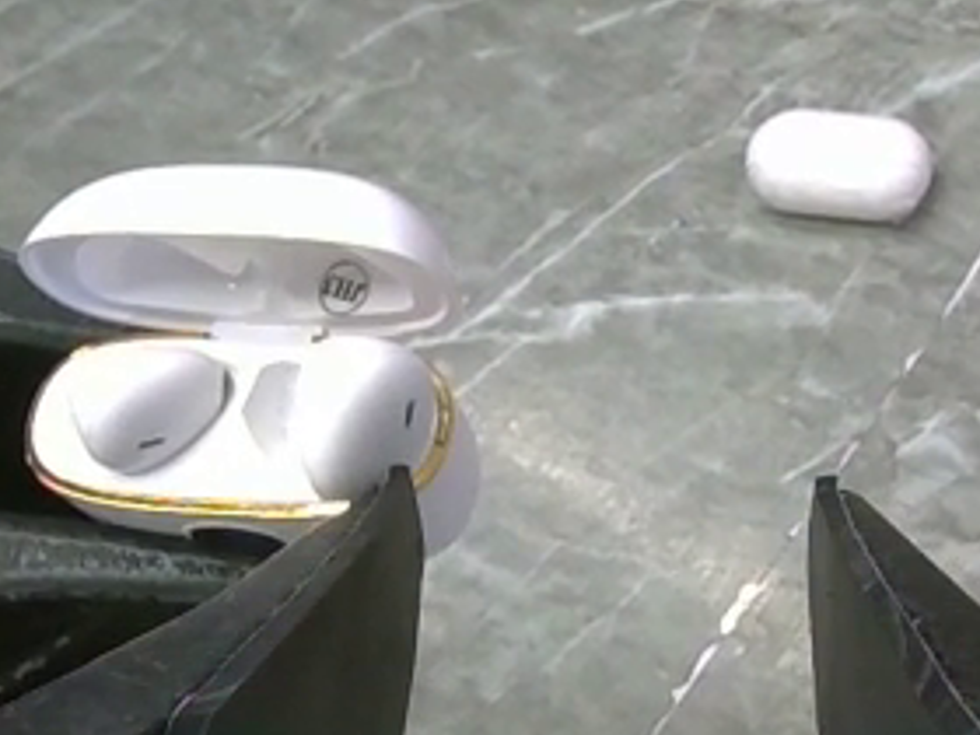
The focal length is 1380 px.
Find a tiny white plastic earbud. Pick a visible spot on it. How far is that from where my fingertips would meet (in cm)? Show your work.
Where the fingertips would meet: pixel (606, 520), depth: about 14.9 cm
Tiny white plastic earbud: pixel (145, 400), depth: about 16.6 cm
Forward = object depth - fingertip depth = 16.6 - 14.9 = 1.7 cm
Right of the fingertips: about -5.6 cm
Down from the fingertips: about -1.2 cm
Total distance = sqrt(forward^2 + right^2 + down^2) = sqrt(1.7^2 + (-5.6)^2 + (-1.2)^2) = 6.0 cm
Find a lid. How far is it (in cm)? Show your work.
Position in the image: (176, 243)
Edges: (29, 241), (446, 254)
Size in pixels = sqrt((446 - 29)^2 + (254 - 241)^2) = 417 px
Actual size: about 5.1 cm
Depth = focal length * actual size / size in pixels = 1380 * 5.1 / 417 = 16.9 cm
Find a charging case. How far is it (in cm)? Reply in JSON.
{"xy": [246, 260], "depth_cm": 16.8}
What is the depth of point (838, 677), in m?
0.122
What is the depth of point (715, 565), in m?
0.465
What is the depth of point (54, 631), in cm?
16.9
